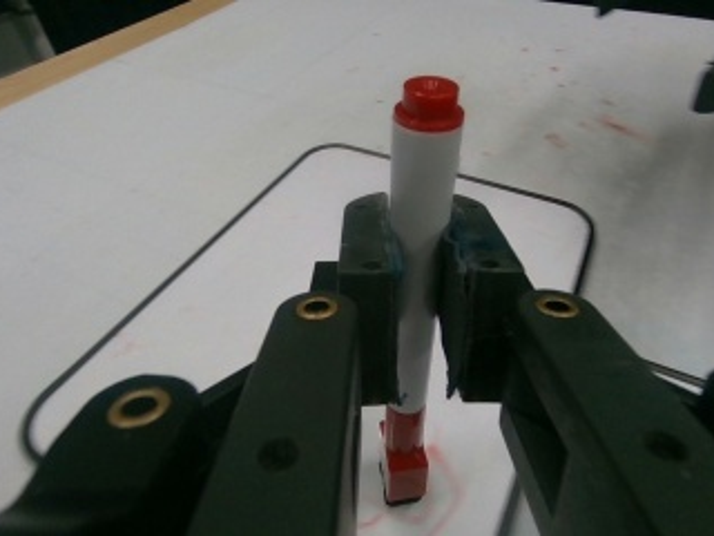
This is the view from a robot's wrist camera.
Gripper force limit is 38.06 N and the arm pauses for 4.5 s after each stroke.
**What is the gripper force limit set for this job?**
38.06 N

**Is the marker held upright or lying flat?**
The marker is held upright between the gripper's jaws.

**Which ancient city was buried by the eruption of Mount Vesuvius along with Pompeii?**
Herculaneum was buried along with Pompeii in AD 79.

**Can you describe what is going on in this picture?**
A dark gripper is holding a white and red marker between its two jaws. Below it is a white surface with a dark rounded outline and some faint red marks. A strip of light brown edging shows at the upper left.

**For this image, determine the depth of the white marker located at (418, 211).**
Approximately 9.3 cm.

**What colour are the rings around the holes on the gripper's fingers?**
Gold or brass

